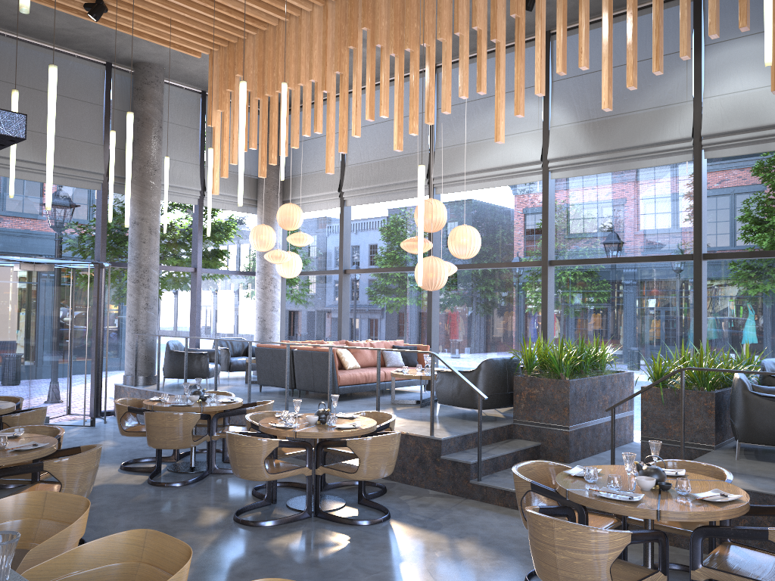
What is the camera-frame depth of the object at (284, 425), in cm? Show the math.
Opposite edges: (269, 424), (300, 426)
Actual size across the view ≈ 27.6 cm
Apparent size = √((300 − 269)² + (426 − 424)²) = 31 px
Focal length ≈ 670 px
Distance = focal length × actual size / apparent size = 670 × 27.6 / 31 = 596.5 cm
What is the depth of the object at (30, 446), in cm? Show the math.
Opposite edges: (6, 450), (49, 443)
Actual size across the view ≈ 31.0 cm
Apparent size = √((49 − 6)² + (450 − 443)²) = 44 px
Distance = focal length × actual size / apparent size = 670 × 31.0 / 44 = 472.0 cm
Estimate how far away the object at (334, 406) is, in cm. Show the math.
Opposite edges: (334, 394), (334, 416)
Actual size across the view ≈ 21.8 cm
Apparent size = 416 − 394 = 22 px
Distance = focal length × actual size / apparent size = 670 × 21.8 / 22 = 663.9 cm
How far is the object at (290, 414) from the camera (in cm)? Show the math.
Opposite edges: (274, 415), (305, 414)
Actual size across the view ≈ 29.8 cm
Apparent size = √((305 − 274)² + (415 − 414)²) = 31 px
Distance = focal length × actual size / apparent size = 670 × 29.8 / 31 = 644.1 cm
